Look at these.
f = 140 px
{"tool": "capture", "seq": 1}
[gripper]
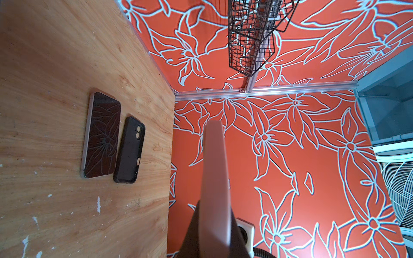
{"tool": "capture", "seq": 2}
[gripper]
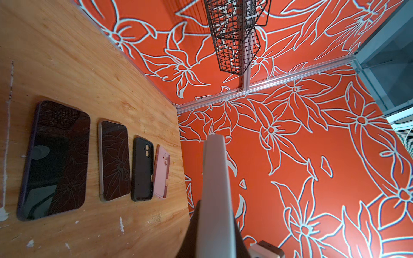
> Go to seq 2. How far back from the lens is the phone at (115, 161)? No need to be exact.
301 mm.
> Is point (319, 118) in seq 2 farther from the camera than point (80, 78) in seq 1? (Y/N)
Y.
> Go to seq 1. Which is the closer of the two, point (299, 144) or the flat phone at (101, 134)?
The flat phone at (101, 134).
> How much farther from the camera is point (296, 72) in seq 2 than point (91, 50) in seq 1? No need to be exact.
483 mm.
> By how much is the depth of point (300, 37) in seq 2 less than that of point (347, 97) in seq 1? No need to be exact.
182 mm.
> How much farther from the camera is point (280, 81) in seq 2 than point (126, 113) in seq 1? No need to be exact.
405 mm.
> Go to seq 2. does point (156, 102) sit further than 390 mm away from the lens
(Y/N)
Y.
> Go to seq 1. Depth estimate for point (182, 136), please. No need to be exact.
772 mm.
